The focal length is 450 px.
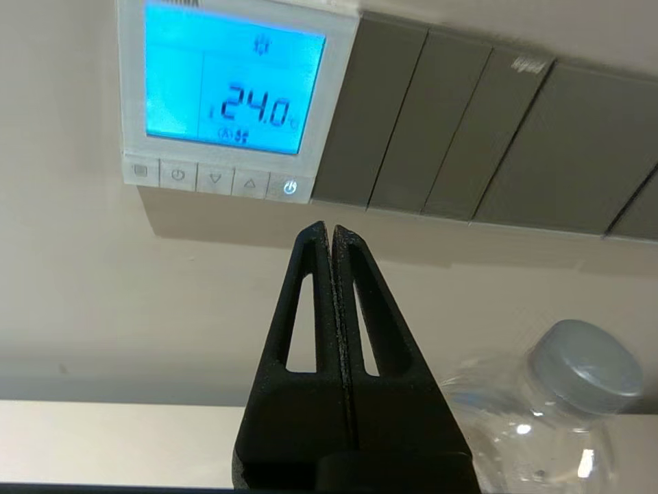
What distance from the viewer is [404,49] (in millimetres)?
179

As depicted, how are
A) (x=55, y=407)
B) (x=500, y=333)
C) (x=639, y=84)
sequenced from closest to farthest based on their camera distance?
(x=639, y=84), (x=55, y=407), (x=500, y=333)

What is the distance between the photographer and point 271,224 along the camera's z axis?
239 millimetres

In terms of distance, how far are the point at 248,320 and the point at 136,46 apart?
17.9 centimetres

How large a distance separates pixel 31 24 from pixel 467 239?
0.24 meters

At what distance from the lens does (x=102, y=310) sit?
0.26 metres

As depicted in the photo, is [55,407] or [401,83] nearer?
[401,83]

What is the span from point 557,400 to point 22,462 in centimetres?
28.5

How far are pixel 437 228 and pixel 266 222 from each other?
3.83 inches

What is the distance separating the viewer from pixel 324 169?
206mm

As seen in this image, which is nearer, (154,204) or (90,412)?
(154,204)

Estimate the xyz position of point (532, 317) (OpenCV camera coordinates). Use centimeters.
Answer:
(14.4, 5.0, 32.9)

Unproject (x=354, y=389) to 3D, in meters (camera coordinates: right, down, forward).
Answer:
(0.004, 0.025, 0.079)

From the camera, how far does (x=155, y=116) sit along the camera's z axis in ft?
0.57

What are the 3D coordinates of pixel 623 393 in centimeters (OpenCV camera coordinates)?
(9.5, 4.8, 15.1)

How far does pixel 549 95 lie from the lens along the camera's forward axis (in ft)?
0.66

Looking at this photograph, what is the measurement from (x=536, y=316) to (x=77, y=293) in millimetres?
308

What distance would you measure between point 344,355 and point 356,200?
140 millimetres

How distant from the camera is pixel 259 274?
10.34 inches

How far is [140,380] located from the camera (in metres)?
0.31

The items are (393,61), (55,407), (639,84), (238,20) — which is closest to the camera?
(238,20)

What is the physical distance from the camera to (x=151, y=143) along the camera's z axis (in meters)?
0.18

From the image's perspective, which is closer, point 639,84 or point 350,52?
point 350,52
